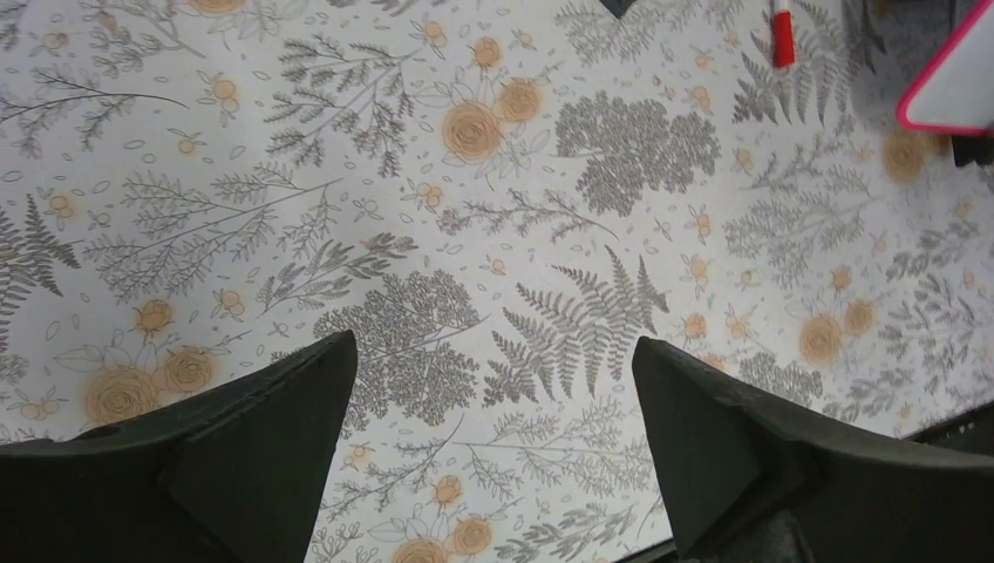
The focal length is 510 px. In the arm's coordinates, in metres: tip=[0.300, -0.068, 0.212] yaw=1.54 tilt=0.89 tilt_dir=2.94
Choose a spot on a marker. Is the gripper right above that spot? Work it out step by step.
Marker: pixel (784, 58)
Going straight down, the gripper lands at: (436, 313)
Offset right in the picture: about 0.266 m
Offset up in the picture: about 0.196 m
Picture right, in the arm's axes = (cos(yaw), sin(yaw)) = (cos(1.54), sin(1.54)) = (0.031, 1.000)
Picture up, in the arm's axes = (-sin(yaw), cos(yaw)) = (-1.000, 0.031)
Move = offset right * picture right + offset up * picture up = 0.266 * (0.031, 1.000) + 0.196 * (-1.000, 0.031) = (-0.188, 0.272) m
New position = tip + move = (0.300, -0.068) + (-0.188, 0.272) = (0.112, 0.204) m
Distance to move = sqrt((-0.188)^2 + 0.272^2) = 0.331 m
Lined up (within 0.02 m)? 0.331 >= 0.02, so no
